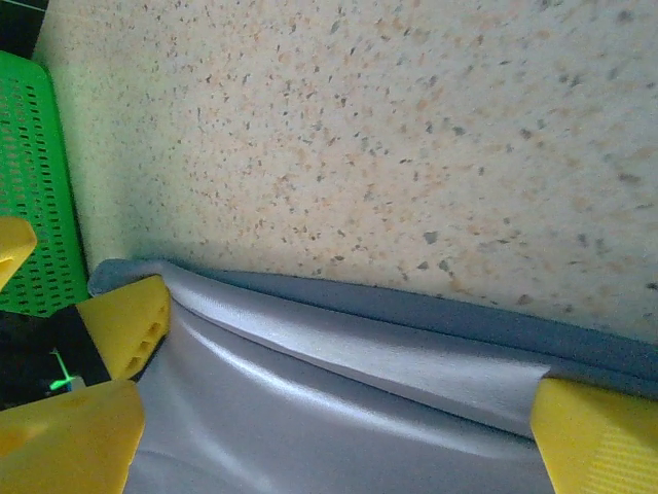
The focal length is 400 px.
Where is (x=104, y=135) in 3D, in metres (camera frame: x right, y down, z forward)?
(-0.171, -0.087, 0.301)

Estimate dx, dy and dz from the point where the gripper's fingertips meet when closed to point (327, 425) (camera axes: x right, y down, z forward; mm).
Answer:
(-3, 32, 60)

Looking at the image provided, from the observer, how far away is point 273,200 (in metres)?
0.16

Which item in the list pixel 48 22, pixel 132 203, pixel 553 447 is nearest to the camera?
pixel 553 447

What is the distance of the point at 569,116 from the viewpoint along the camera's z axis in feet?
0.28

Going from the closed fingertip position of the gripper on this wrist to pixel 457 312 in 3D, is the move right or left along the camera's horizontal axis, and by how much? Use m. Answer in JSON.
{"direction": "right", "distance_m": 0.033}

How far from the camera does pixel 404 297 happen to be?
0.403 ft

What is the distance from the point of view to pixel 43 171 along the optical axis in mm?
365

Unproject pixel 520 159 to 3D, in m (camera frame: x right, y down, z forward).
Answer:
(0.045, -0.022, 0.095)

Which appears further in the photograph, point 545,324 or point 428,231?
point 428,231

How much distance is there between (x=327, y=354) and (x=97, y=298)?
0.18 m

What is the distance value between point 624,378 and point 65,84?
44.3 cm

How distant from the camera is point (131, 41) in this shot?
243 mm

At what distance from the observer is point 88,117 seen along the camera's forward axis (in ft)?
1.05

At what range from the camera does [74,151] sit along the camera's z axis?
14.34 inches

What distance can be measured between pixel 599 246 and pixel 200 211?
0.18 metres

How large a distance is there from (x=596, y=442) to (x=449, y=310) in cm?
4.7

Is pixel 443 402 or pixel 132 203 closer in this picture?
pixel 443 402

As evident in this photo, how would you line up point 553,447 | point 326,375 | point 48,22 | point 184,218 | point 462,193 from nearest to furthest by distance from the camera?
point 553,447 < point 462,193 < point 326,375 < point 184,218 < point 48,22

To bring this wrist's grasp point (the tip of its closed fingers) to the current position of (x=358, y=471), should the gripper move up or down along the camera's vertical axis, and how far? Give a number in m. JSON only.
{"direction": "down", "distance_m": 0.046}

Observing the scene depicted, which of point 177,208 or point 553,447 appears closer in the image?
point 553,447

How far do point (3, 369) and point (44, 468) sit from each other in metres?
0.19

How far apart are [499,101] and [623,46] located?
0.03 meters

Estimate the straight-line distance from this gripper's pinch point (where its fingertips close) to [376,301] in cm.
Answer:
4.4

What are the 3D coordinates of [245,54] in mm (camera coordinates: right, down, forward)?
(-35, -81, 164)

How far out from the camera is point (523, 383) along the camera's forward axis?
9.6 cm

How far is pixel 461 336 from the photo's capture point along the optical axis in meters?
0.11
